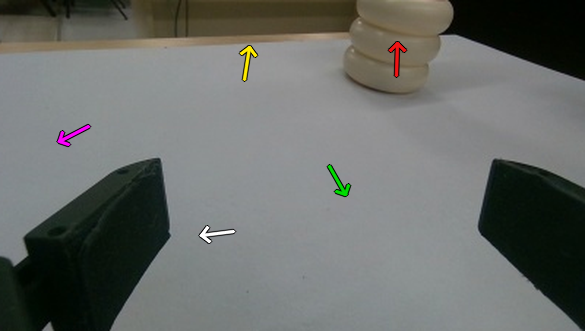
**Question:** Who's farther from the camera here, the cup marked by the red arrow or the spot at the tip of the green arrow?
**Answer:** cup marked by the red arrow

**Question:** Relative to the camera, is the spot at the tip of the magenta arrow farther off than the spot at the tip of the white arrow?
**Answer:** yes

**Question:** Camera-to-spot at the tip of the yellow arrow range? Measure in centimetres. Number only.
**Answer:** 43.9

